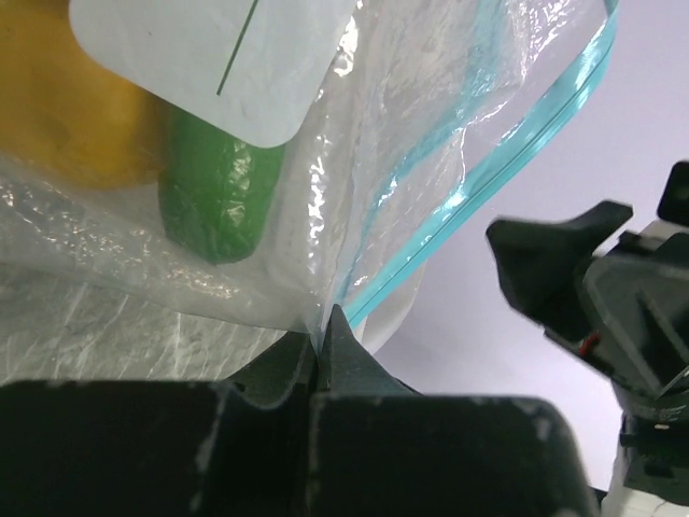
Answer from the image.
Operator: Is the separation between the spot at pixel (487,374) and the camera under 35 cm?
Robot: No.
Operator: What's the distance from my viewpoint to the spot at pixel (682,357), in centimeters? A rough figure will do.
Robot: 20 cm.
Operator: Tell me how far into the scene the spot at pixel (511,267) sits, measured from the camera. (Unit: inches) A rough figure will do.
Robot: 10 in.
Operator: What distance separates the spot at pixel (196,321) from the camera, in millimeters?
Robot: 296 mm.
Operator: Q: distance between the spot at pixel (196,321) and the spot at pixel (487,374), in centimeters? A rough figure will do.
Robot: 61 cm.
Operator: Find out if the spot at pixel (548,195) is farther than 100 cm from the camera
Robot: No.
